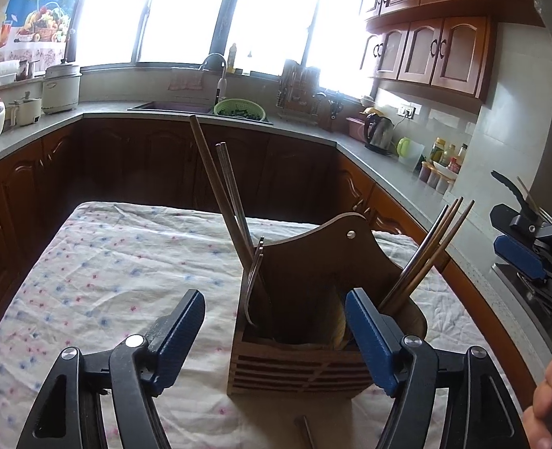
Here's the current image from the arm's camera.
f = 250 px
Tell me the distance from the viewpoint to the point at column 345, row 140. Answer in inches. 54.7 inches
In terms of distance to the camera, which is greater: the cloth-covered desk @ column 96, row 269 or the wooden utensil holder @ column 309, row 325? The cloth-covered desk
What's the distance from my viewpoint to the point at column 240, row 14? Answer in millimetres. 1362 millimetres
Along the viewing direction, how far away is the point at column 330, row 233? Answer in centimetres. 18.0 centimetres
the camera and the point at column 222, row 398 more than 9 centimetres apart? Yes
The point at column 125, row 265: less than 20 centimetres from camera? No
